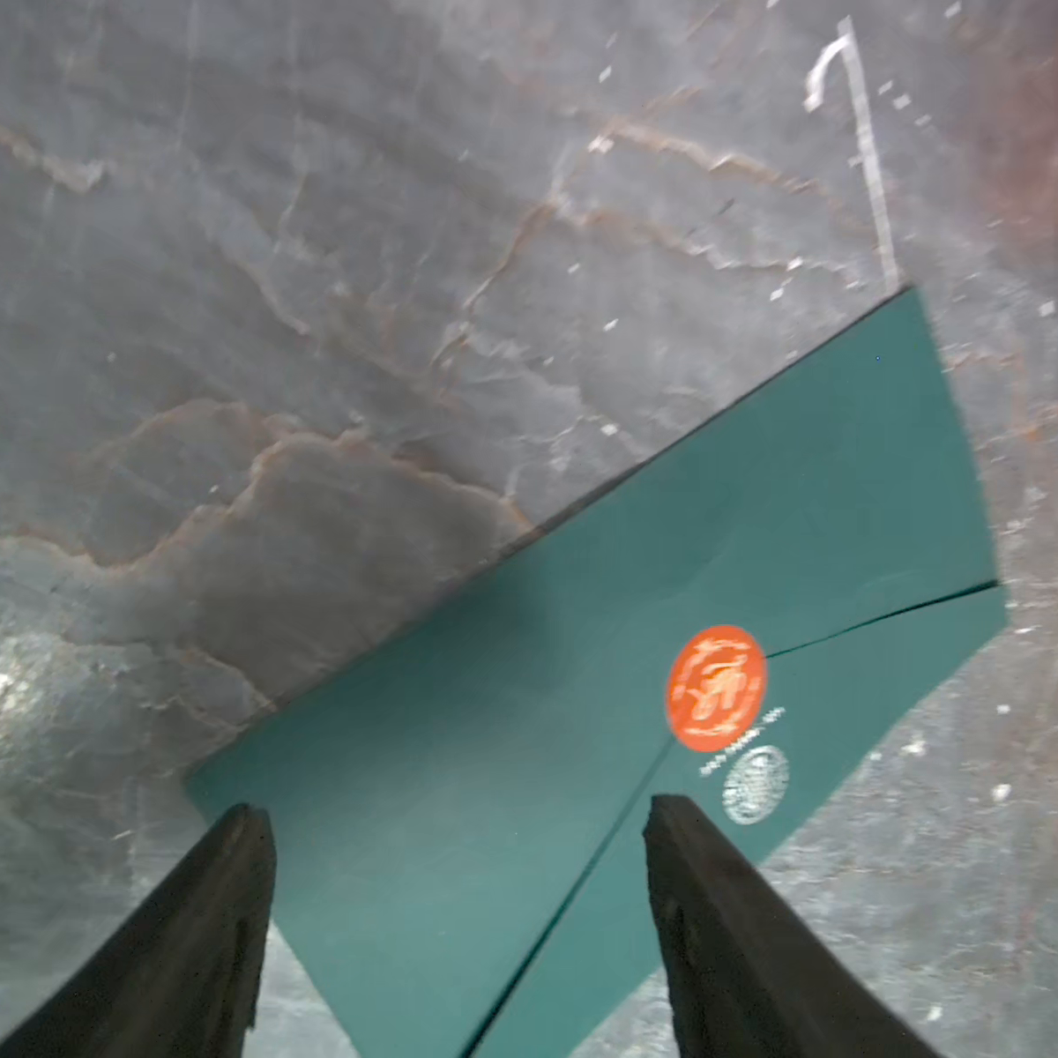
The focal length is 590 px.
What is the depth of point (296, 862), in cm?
11.7
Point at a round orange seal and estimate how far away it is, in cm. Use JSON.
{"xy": [717, 685], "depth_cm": 15.4}
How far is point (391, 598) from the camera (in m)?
0.121
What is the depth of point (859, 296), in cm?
16.5
